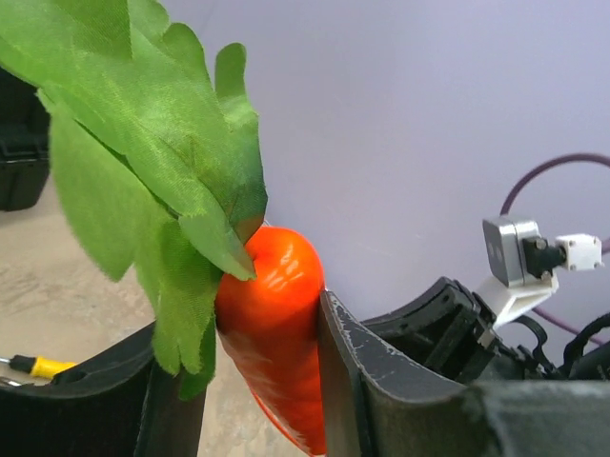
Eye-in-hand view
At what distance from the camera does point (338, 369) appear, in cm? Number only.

8.5

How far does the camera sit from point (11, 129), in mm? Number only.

366

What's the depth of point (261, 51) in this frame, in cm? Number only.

74.8

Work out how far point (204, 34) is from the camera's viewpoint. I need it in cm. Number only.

80.2

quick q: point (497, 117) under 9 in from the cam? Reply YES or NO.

NO

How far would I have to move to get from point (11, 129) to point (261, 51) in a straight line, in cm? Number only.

48.6

